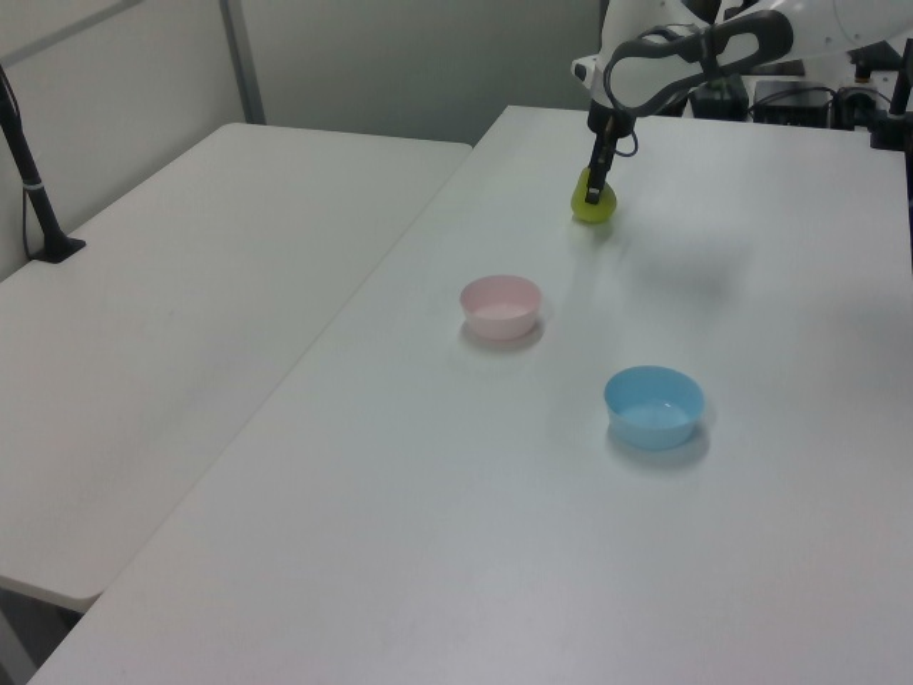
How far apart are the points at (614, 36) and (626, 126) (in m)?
0.149
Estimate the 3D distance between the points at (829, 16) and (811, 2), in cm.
2.7
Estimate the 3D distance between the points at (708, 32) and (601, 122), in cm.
28.2
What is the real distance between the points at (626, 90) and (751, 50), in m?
0.171
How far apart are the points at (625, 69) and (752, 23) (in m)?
0.174
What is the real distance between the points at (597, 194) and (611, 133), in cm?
11.3
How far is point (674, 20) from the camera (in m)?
1.189
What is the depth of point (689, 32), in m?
1.178
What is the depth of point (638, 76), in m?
1.137
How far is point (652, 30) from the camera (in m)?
1.214
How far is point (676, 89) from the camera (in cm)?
112.3
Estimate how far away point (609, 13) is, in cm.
122.9
